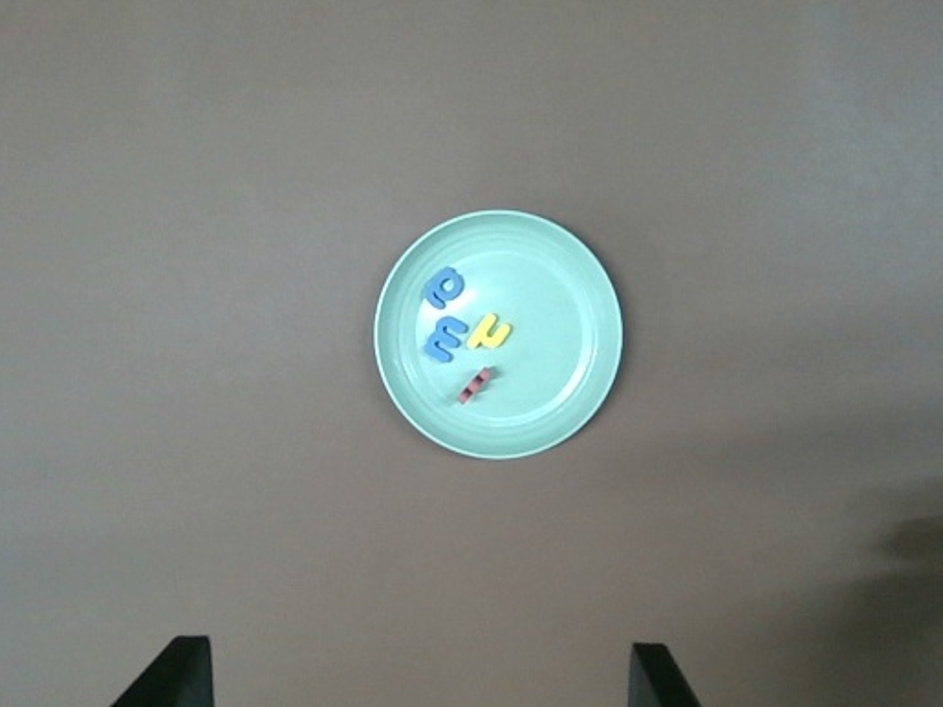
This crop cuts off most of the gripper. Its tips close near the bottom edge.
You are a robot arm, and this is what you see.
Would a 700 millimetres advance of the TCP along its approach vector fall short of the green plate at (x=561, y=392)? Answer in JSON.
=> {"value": false}
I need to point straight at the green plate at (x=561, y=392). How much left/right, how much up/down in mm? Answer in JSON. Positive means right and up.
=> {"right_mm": 87, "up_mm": 38}
